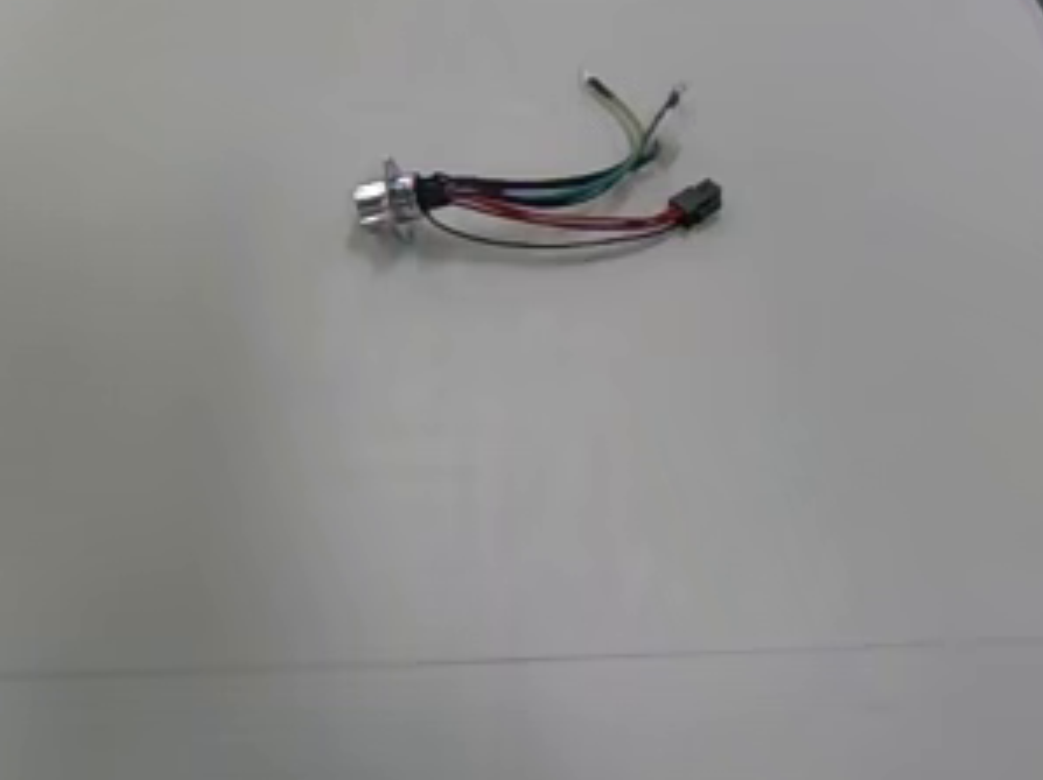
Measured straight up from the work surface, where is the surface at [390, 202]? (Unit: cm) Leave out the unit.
2.0

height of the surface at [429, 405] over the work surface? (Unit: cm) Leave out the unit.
0.0

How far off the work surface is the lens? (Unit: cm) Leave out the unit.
47.6

